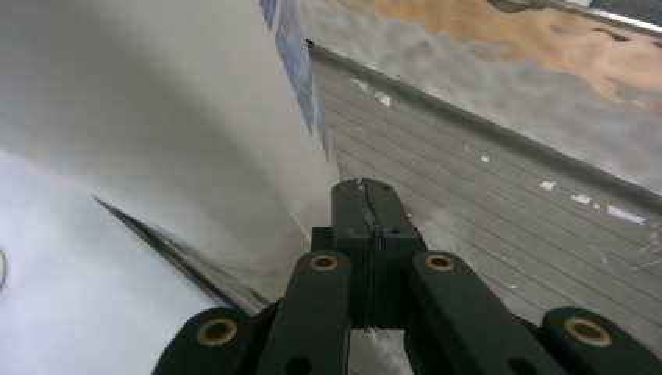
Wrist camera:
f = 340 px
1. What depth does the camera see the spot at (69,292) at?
About 18.1 centimetres.
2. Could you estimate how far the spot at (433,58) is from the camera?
About 18.2 centimetres.
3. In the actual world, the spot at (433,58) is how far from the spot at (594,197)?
About 10.6 centimetres.
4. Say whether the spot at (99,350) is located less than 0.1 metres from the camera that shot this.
Nope.
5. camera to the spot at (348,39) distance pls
About 21.1 centimetres.
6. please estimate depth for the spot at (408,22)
About 17.3 centimetres.
